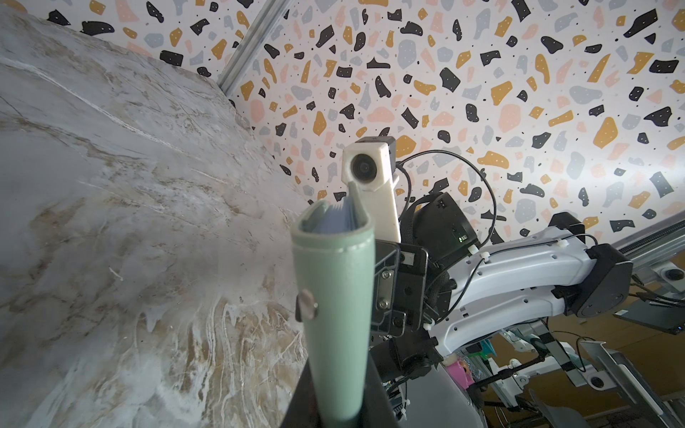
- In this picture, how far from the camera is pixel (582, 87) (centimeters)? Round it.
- Pixel (582, 87) sits about 56 centimeters away.
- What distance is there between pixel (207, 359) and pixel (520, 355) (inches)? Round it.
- About 53 inches, straight-line.
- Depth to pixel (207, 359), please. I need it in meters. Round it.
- The camera is 0.27 meters from pixel (207, 359).
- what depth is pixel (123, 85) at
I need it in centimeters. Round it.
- Pixel (123, 85) sits about 41 centimeters away.
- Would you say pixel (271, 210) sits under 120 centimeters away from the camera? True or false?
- true
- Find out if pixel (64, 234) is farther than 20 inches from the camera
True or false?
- false
